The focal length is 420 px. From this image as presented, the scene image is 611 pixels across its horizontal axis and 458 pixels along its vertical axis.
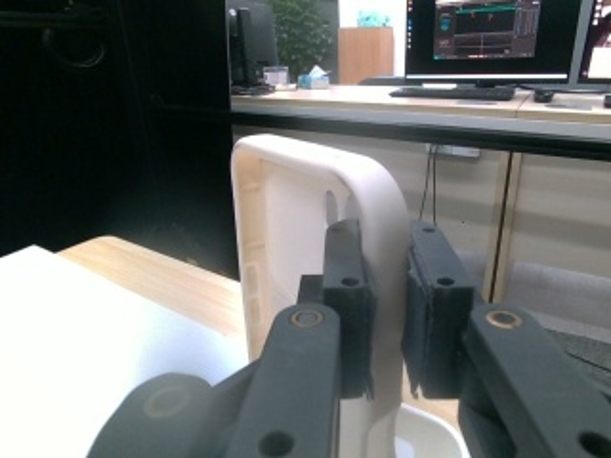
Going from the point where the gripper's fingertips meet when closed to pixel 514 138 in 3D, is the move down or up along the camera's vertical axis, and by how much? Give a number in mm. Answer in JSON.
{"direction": "up", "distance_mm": 202}

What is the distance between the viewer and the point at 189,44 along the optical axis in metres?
1.32

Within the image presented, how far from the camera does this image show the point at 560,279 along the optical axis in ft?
4.39

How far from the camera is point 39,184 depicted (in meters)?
1.42

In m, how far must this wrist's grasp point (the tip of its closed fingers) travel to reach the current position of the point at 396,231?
0.02

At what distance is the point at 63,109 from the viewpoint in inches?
56.37

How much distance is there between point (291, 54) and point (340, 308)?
4628 millimetres

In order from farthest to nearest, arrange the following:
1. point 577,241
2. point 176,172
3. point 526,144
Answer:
point 176,172
point 577,241
point 526,144

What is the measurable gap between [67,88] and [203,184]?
0.52 meters

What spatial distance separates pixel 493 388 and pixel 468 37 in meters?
1.66

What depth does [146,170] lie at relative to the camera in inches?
62.09

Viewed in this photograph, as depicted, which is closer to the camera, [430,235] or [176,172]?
[430,235]

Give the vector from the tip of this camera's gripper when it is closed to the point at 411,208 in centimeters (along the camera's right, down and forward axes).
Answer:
(36.2, -7.8, 134.6)

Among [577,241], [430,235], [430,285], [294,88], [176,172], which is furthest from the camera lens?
[294,88]

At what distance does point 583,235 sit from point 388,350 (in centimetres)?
135.5

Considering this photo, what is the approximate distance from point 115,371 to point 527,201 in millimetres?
1225

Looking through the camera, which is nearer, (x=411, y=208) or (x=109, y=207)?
(x=411, y=208)

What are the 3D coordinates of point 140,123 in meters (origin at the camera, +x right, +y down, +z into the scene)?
(-0.569, -0.369, 1.494)

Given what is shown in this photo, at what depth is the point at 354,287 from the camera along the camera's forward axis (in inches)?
3.09

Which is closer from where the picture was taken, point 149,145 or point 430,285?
point 430,285

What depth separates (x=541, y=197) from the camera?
3.937 feet

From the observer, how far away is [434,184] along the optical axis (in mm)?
1370

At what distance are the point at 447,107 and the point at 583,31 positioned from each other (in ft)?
1.67

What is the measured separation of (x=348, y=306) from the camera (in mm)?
79

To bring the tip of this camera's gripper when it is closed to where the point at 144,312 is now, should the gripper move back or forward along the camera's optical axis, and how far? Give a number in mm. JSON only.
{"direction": "forward", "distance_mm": 347}

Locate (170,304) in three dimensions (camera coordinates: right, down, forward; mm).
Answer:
(-156, 89, 503)

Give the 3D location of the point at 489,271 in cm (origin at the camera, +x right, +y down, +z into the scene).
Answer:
(63.9, 14.9, 138.4)
